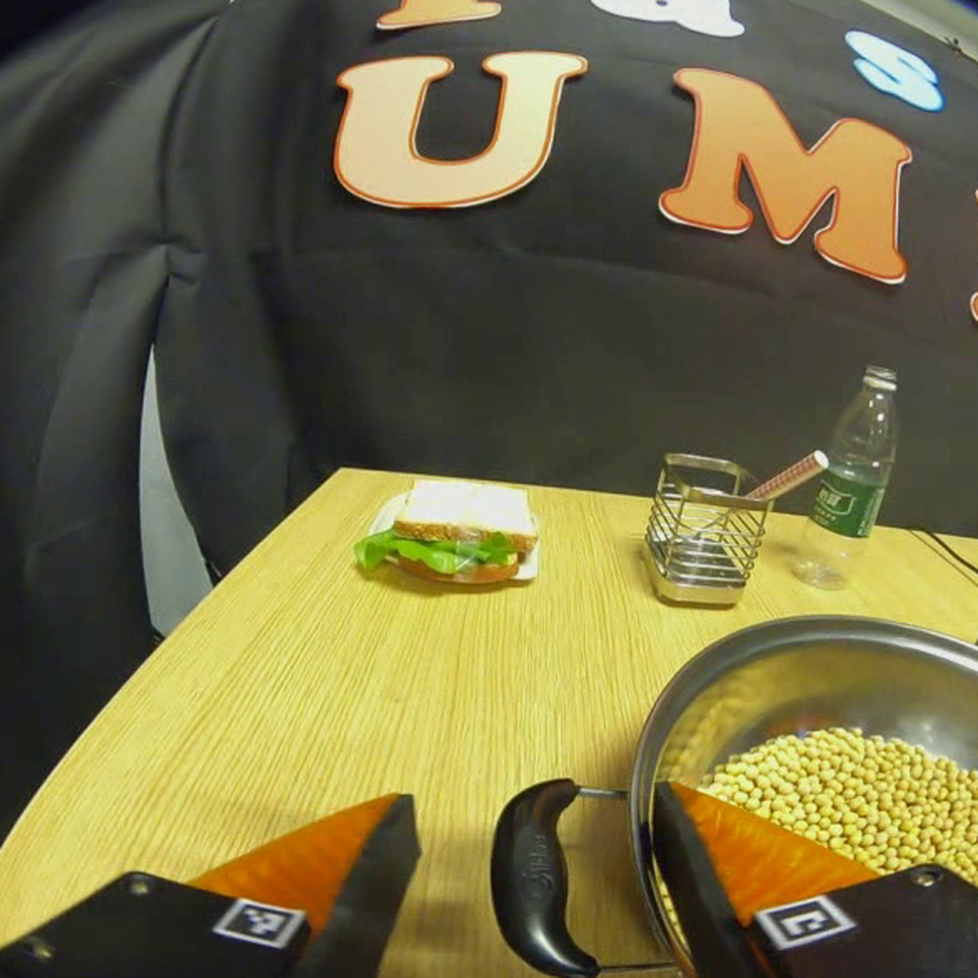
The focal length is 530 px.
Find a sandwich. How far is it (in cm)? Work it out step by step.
Position in the image: (459, 539)
Edge pixels: (391, 525), (536, 539)
Apparent span = √((536 - 391)² + (539 - 525)²) = 146 px
Actual span ≈ 10.5 cm
Distance from the camera = focal length × actual span / apparent span = 530 × 10.5 / 146 = 38.1 cm
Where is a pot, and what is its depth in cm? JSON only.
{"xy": [897, 681], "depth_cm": 23.1}
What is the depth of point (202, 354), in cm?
56.4
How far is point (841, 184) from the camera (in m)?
0.46
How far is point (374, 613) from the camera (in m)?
0.35
